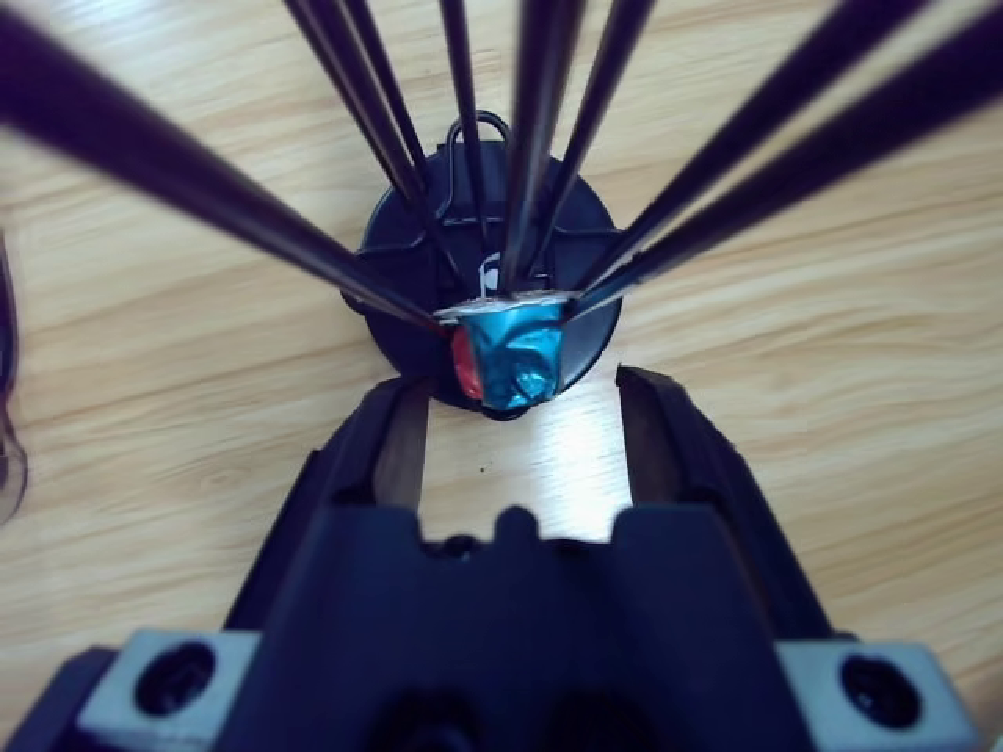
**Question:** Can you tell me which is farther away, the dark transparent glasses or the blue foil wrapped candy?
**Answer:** Looking at the dark transparent glasses and the blue foil wrapped candy, the one further back is the dark transparent glasses.

